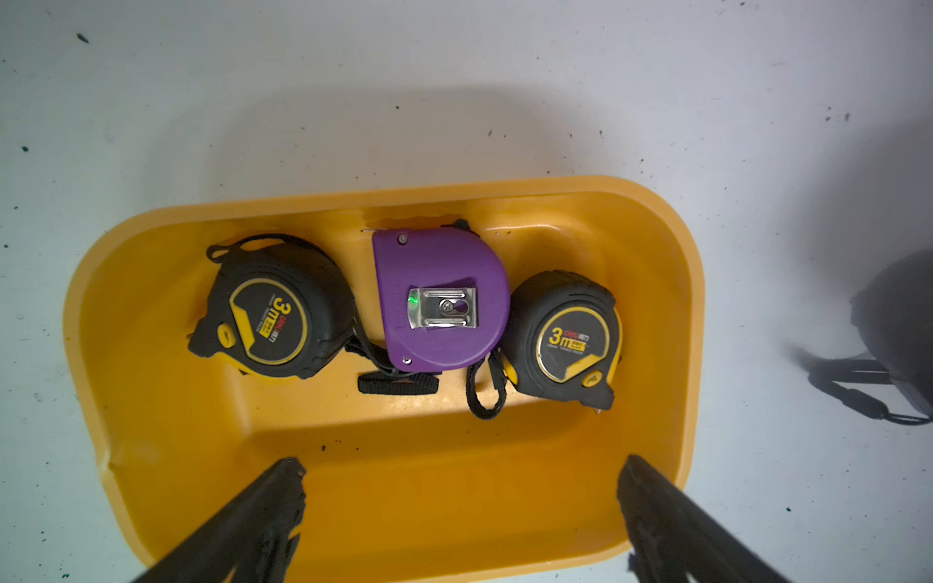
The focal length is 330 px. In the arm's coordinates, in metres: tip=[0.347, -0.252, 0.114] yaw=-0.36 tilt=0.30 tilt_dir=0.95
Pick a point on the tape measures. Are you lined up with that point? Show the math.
Tape measures: pixel (439, 298)
Going straight down, the gripper lands at: (449, 366)
Gap right in the image ~ -0.005 m
Gap up in the image ~ 0.033 m
Image right, in the arm's axes = (cos(yaw), sin(yaw)) = (cos(-0.36), sin(-0.36)) = (0.936, -0.352)
Image up, in the arm's axes = (-sin(yaw), cos(yaw)) = (0.352, 0.936)
Move = gap right * image right + gap up * image up = -0.005 * (0.936, -0.352) + 0.033 * (0.352, 0.936) = (0.007, 0.033) m
Goal = tip + move = (0.347, -0.252) + (0.007, 0.033) = (0.354, -0.219) m
Length of the move = sqrt(0.007**2 + 0.033**2) = 0.034 m
Lined up (within 0.02 m)? 0.034 >= 0.02, so no
